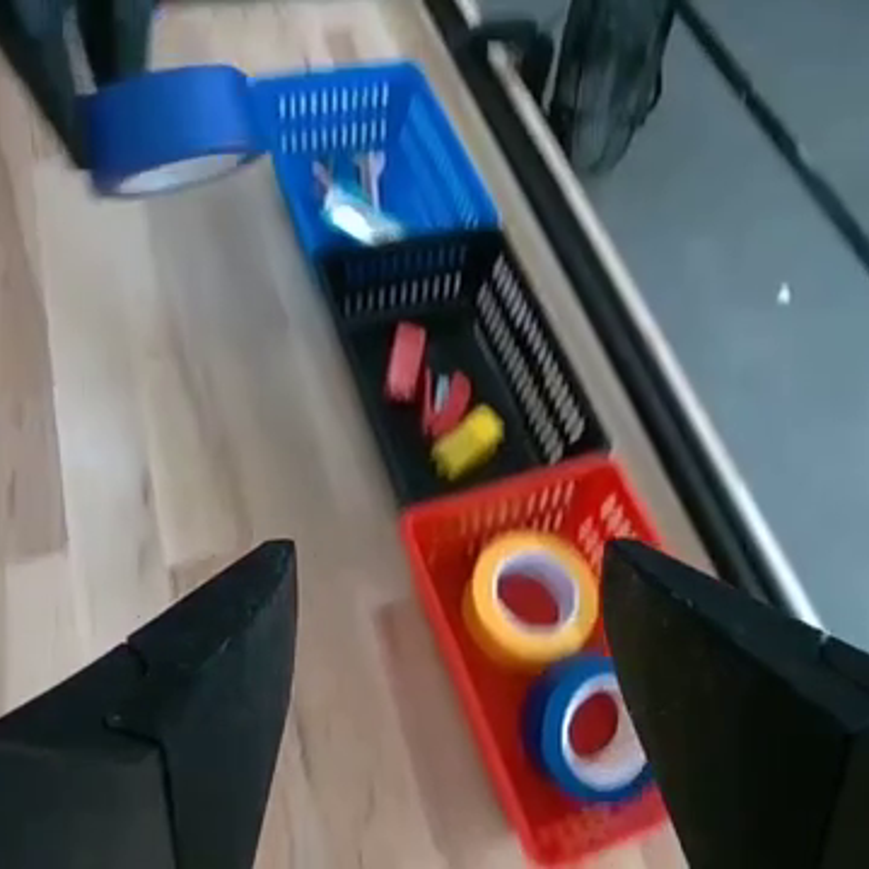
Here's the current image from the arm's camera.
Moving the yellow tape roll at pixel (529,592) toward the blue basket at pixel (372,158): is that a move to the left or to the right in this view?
Left.
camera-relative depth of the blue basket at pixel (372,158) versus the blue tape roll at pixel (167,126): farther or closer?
Farther.
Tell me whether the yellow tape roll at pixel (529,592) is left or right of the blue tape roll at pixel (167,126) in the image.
Right.
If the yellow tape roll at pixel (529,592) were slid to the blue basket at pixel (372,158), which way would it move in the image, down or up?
Up.
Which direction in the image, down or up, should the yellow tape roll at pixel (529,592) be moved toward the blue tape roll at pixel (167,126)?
Up.
